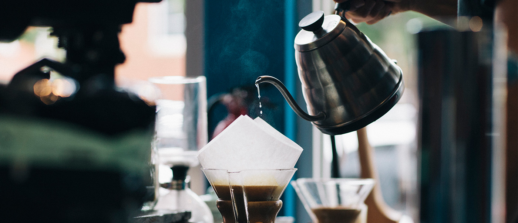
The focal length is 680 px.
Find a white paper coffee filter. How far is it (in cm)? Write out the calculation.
Location: (249, 147)
Edges: (198, 151), (301, 147)
Apparent span = √((301 - 198)² + (151 - 147)²) = 103 px
Real span ≈ 13.7 cm
Depth = focal length × real span / apparent span = 680 × 13.7 / 103 = 90.4 cm
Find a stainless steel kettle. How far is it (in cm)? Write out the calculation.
Location: (341, 75)
Edges: (300, 21), (374, 120)
Apparent span = √((374 - 300)² + (120 - 21)²) = 124 px
Real span ≈ 17.9 cm
Depth = focal length × real span / apparent span = 680 × 17.9 / 124 = 98.2 cm
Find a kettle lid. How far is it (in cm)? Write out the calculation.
Location: (318, 30)
Edges: (295, 43), (341, 17)
Apparent span = √((341 - 295)² + (43 - 17)²) = 53 px
Real span ≈ 7.7 cm
Depth = focal length × real span / apparent span = 680 × 7.7 / 53 = 98.8 cm
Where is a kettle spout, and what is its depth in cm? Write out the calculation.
Location: (290, 99)
Edges: (260, 76), (320, 120)
Apparent span = √((320 - 260)² + (120 - 76)²) = 74 px
Real span ≈ 10.6 cm
Depth = focal length × real span / apparent span = 680 × 10.6 / 74 = 97.4 cm
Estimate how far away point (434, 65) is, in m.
0.66
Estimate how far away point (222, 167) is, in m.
0.92
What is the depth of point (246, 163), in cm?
90.1
